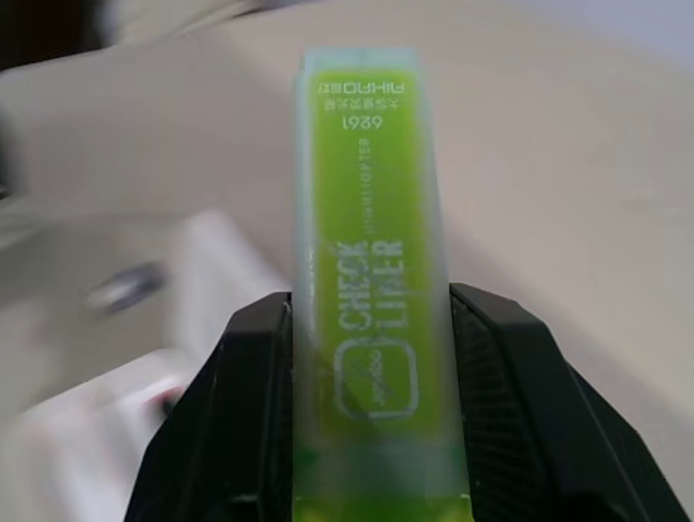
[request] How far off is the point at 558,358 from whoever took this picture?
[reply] 7.1 centimeters, roughly.
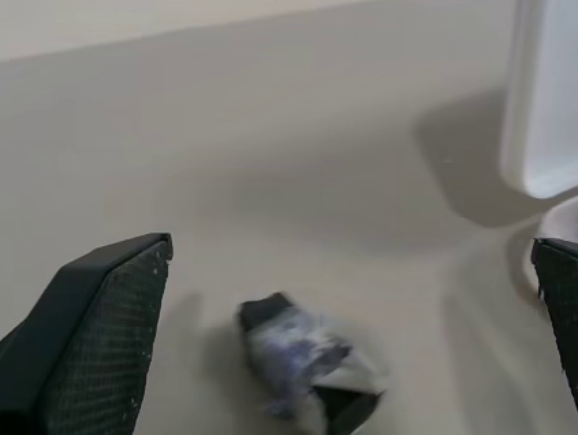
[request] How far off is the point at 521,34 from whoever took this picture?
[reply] 15.2 centimeters, roughly.
